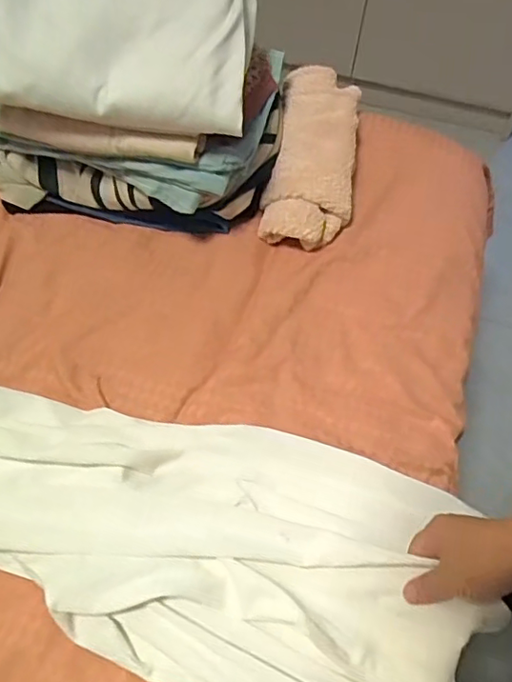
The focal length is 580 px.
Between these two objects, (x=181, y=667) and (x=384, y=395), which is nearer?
(x=181, y=667)

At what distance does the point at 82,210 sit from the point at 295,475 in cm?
40.3

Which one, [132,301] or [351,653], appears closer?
[351,653]

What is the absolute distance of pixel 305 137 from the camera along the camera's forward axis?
67.9 centimetres

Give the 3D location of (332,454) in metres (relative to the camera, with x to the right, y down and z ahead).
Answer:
(0.074, 0.109, 0.560)

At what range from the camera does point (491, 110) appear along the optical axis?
58.88 inches

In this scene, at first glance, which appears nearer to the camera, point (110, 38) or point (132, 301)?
point (110, 38)

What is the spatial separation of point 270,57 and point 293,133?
0.09m

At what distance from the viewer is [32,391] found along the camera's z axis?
0.60m

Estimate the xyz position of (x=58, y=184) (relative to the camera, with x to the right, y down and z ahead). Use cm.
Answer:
(-23.4, -18.6, 67.7)

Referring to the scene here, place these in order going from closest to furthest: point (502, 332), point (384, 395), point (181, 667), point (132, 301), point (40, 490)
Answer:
point (181, 667), point (40, 490), point (384, 395), point (132, 301), point (502, 332)

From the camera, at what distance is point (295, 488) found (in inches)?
21.53

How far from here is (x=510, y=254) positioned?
4.575 feet

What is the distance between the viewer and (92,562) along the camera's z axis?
49.0 cm

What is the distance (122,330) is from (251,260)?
0.17m

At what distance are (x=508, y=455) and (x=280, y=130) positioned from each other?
84.2 centimetres

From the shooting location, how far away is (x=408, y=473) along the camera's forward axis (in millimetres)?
566

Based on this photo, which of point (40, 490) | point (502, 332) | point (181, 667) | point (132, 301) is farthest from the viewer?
point (502, 332)

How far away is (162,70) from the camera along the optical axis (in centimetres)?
53.1

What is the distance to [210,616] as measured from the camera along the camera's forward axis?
48.9 centimetres

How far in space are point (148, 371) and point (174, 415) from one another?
0.06 m

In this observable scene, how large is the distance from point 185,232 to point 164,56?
0.704 ft

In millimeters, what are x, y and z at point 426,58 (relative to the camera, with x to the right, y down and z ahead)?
(415, -688, 1351)
